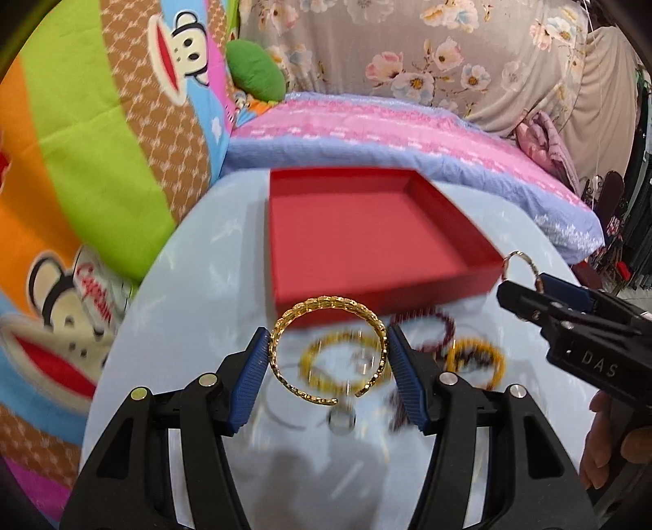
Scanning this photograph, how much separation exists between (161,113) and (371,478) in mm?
473

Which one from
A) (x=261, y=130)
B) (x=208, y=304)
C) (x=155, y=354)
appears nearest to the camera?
(x=155, y=354)

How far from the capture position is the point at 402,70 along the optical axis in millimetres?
888

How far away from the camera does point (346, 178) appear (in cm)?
37.4

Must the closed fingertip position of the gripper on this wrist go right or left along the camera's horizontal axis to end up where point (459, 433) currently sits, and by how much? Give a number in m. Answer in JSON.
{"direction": "right", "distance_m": 0.034}

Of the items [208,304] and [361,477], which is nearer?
[361,477]

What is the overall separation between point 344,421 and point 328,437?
0.018 meters

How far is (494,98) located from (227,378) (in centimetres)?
149.0

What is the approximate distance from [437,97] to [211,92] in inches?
43.70

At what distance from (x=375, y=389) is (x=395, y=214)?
0.258 metres

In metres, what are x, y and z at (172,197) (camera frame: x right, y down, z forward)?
(-0.222, -0.097, 0.303)

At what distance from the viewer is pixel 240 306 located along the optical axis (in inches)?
8.99

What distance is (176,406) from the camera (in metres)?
0.061

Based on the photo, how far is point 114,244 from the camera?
0.213m

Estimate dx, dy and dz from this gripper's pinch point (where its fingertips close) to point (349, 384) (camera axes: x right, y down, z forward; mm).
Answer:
(18, 59, 51)

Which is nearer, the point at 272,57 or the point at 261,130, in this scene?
the point at 261,130

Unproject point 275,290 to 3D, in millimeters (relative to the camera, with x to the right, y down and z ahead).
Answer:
(-38, 18, 182)

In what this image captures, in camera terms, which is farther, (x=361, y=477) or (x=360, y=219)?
(x=360, y=219)

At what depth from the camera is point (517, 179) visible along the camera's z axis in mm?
514

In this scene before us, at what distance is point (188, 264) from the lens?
0.262 m

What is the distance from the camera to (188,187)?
336mm

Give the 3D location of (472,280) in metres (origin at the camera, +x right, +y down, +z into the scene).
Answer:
(0.143, 0.015, 0.215)

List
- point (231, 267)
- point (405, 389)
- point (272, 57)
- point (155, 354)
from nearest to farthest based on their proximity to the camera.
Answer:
point (405, 389), point (155, 354), point (231, 267), point (272, 57)

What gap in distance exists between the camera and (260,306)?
23.2cm

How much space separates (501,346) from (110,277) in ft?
1.489

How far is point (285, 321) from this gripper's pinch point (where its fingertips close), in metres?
0.022

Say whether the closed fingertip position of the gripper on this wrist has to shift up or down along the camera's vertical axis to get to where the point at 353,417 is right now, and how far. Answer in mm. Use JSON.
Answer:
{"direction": "down", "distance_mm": 79}
